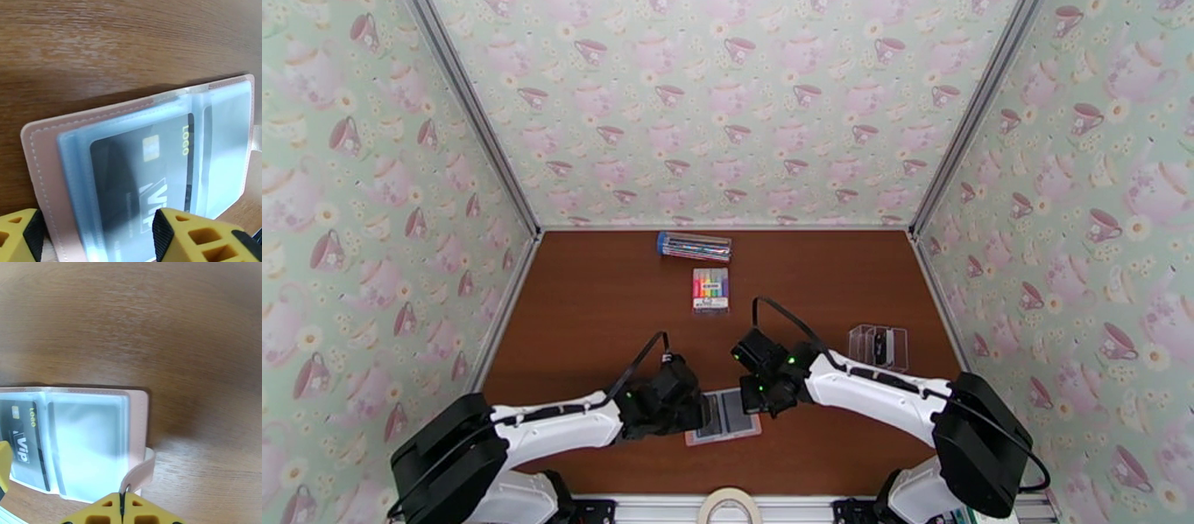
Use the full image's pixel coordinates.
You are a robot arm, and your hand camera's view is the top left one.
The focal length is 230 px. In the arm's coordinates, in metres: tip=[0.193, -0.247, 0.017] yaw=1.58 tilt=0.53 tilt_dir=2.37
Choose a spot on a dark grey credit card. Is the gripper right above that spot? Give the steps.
Dark grey credit card: at (139, 171)
Going straight down, the gripper lands at: (100, 209)
Error right in the image ≈ 0.019 m
Error up in the image ≈ 0.016 m
Image right, in the arm's axes = (cos(yaw), sin(yaw)) = (cos(1.58), sin(1.58)) = (-0.009, 1.000)
Image up, in the arm's axes = (-sin(yaw), cos(yaw)) = (-1.000, -0.009)
Move = error right × image right + error up × image up = 0.019 × (-0.009, 1.000) + 0.016 × (-1.000, -0.009) = (-0.016, 0.019) m
New position = tip + move = (0.193, -0.247) + (-0.016, 0.019) = (0.177, -0.228) m
Distance to move = √((-0.016)² + 0.019²) = 0.025 m
Lined up (within 0.02 m)? 0.025 ≥ 0.02, so no
